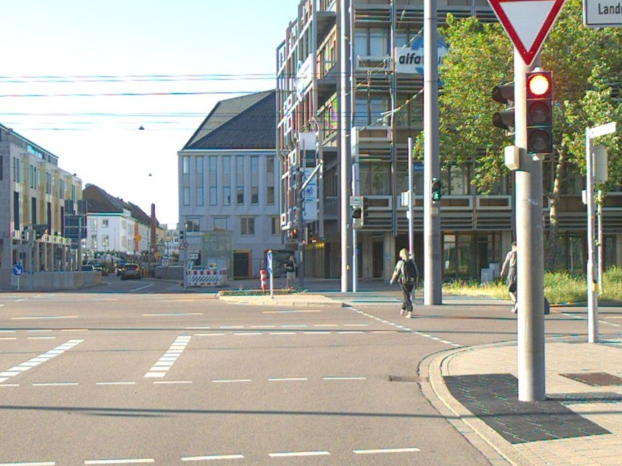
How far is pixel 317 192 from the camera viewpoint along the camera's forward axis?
67.1 m

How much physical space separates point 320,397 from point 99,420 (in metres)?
2.59

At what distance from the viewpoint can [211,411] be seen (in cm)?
1049

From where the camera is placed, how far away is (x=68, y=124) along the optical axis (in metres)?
36.5

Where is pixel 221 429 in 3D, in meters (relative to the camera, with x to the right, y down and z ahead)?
(-0.78, 1.63, 9.39)

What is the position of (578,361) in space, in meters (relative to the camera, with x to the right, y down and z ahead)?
(3.70, 1.69, 14.97)

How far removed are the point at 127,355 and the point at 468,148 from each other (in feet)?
146

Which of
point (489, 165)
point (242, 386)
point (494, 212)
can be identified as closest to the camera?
point (242, 386)

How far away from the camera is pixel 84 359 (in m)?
15.6

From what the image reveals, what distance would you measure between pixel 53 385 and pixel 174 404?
2061mm

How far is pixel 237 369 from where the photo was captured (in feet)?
47.1

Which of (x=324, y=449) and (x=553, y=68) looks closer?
(x=324, y=449)

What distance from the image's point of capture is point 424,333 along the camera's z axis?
67.2 ft

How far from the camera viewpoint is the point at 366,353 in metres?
16.7

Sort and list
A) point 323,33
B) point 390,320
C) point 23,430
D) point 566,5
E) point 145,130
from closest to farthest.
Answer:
point 23,430, point 566,5, point 390,320, point 145,130, point 323,33

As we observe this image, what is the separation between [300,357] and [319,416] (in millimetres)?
5569

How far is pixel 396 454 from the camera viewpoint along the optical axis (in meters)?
8.32

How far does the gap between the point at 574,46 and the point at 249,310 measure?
1527 inches

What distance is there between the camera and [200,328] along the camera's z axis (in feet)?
72.4

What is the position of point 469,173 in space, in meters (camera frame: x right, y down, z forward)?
(9.92, -3.51, 67.92)

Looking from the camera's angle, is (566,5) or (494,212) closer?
(566,5)

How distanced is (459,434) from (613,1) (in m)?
4.73
